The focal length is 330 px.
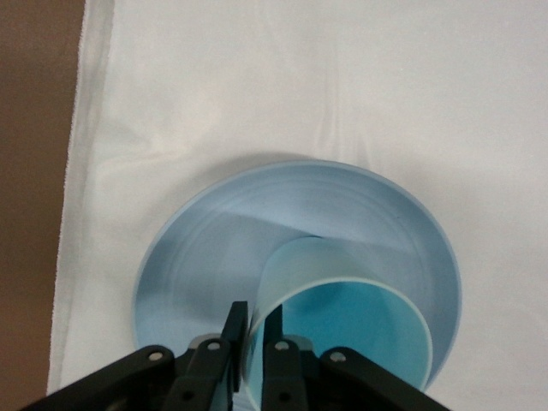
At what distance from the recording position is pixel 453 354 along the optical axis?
24.6cm

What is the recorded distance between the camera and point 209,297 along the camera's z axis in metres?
0.210

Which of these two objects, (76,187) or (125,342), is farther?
(125,342)

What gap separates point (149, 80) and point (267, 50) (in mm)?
66

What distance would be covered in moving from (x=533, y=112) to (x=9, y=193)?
0.317 meters

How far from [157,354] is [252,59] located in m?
0.152

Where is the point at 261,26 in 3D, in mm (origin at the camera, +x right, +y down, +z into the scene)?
(-8, -99, 178)

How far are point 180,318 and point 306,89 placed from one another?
0.160m

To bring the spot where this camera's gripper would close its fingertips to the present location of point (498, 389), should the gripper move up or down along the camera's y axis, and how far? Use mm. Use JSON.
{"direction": "down", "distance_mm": 79}

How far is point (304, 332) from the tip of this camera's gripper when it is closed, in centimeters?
5.0

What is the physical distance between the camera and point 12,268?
7.89 inches

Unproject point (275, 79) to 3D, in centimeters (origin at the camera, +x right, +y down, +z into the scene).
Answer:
(-0.1, -7.3, 18.5)

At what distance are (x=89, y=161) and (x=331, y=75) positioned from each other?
14.6 cm

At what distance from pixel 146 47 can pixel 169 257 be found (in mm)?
118

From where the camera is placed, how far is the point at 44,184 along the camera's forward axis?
0.190m

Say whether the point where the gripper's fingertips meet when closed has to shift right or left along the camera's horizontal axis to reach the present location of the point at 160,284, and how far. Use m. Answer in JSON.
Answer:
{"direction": "left", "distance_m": 0.061}

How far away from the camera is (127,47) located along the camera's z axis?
17.5 centimetres

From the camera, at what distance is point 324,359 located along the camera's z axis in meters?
0.110

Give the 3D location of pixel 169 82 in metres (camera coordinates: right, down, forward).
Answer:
(-0.059, -0.069, 0.181)

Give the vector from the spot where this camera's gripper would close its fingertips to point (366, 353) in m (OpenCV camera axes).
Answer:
(0.058, 0.013, 0.009)

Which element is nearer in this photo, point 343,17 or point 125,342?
point 343,17

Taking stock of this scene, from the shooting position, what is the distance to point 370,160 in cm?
20.2

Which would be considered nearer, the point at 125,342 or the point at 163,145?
the point at 163,145

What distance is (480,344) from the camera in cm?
24.6

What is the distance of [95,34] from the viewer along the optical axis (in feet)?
0.566
